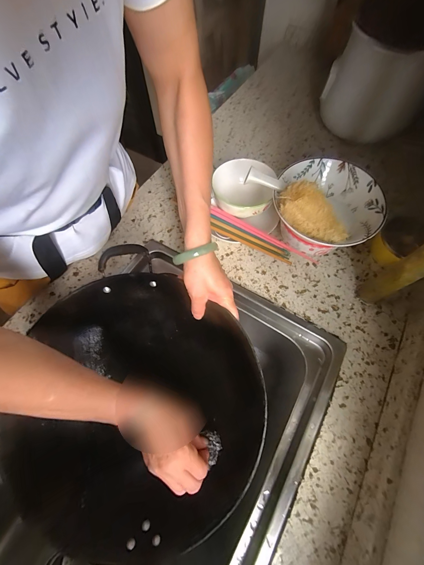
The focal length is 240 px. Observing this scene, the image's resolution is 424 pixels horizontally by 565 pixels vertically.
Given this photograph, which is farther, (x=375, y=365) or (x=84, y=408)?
(x=375, y=365)

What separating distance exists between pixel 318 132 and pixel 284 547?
2.635 ft

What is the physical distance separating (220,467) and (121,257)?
384mm

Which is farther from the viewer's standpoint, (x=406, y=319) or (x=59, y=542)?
(x=406, y=319)

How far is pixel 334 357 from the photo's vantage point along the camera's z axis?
0.382 m

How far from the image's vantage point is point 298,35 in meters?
0.794

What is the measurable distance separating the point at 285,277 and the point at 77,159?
358 mm

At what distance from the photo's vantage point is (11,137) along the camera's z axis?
18.3 centimetres

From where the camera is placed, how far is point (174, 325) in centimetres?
41.0

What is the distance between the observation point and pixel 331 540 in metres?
0.291

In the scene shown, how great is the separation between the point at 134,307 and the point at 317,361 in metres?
0.313

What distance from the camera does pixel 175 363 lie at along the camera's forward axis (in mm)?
424

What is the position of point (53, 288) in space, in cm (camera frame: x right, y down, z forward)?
(-28.8, 1.2, 43.6)

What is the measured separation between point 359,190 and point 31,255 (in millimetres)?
534

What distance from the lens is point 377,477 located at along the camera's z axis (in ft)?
0.970

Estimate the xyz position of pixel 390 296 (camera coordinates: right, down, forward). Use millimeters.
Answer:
(321, 26, 431)

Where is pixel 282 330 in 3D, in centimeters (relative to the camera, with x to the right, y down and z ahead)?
(12.0, 8.2, 41.3)

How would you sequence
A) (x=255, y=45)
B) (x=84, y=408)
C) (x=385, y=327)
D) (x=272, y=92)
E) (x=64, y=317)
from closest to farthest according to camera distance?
(x=84, y=408) → (x=64, y=317) → (x=385, y=327) → (x=272, y=92) → (x=255, y=45)

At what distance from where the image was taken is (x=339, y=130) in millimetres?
581

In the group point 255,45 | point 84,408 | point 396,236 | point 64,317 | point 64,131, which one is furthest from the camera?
point 255,45

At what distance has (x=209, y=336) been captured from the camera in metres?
0.403

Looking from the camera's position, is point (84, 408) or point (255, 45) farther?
point (255, 45)

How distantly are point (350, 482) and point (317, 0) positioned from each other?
1190 millimetres
